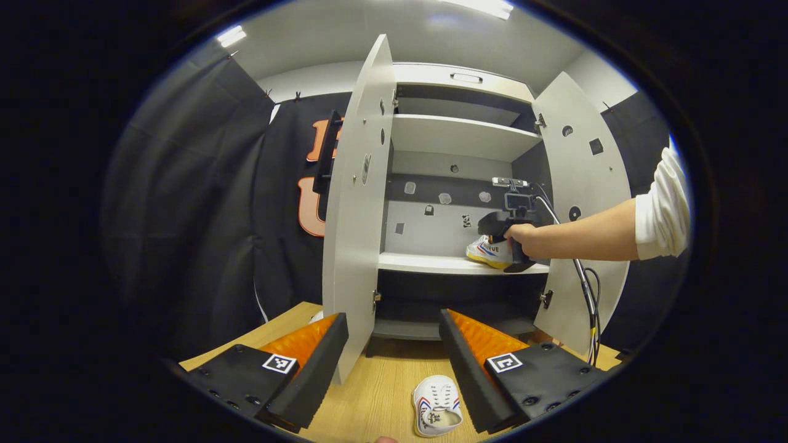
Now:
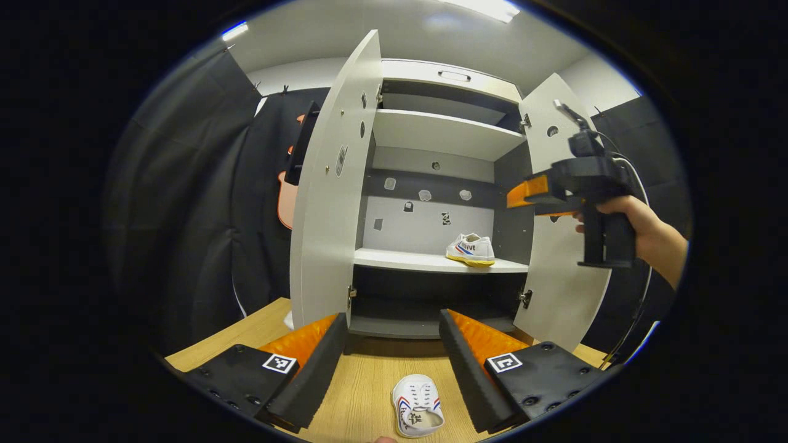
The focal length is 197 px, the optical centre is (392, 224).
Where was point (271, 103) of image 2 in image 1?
[284, 110]
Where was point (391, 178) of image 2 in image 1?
[411, 182]
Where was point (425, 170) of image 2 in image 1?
[444, 173]
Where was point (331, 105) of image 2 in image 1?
[354, 114]
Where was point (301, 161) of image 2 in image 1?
[328, 171]
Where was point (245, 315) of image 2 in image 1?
[266, 320]
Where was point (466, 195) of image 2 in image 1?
[485, 197]
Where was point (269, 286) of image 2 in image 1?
[291, 291]
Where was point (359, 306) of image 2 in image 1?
[383, 310]
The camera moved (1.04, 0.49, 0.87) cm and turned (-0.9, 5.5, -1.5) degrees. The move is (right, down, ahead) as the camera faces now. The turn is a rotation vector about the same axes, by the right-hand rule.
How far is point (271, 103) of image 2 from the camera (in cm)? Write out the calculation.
Match in image 1: (284, 110)
Lens distortion: too large to triangulate
Estimated depth ≈ 89.6 cm
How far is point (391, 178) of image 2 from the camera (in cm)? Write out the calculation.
Match in image 1: (411, 182)
Lens distortion: small
Corrected for the turn = (411, 182) rotated by (0.9, -5.5, 1.5) degrees = (393, 179)
Shift in x = 393 - 391 = 2 px, too small to triangulate
Estimated depth ≈ 69.6 cm
